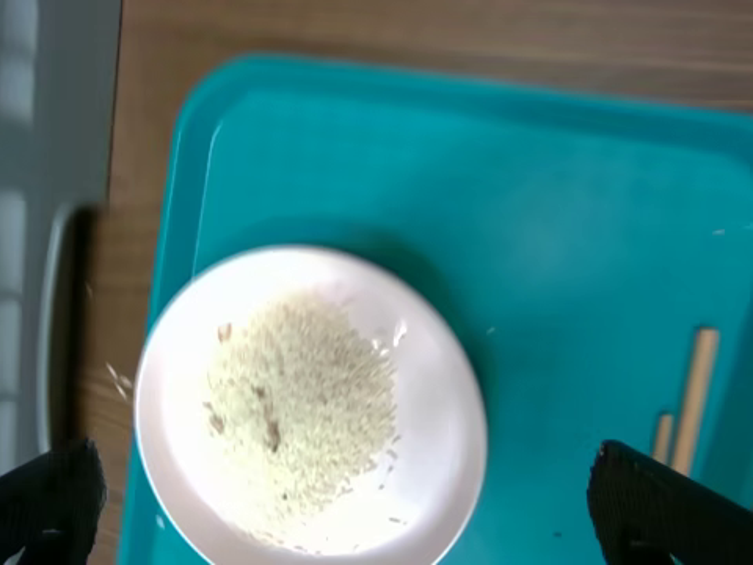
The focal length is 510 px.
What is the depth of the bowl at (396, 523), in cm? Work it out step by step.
Physical size ~ 19.1 cm
Edge pixels: (135, 405), (482, 405)
Apparent size = 482 - 135 = 347 px
Depth = focal length * physical size / apparent size = 510 * 19.1 / 347 = 28.1 cm
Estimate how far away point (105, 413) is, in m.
0.313
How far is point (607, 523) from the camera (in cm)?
8.8
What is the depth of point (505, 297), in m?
0.251
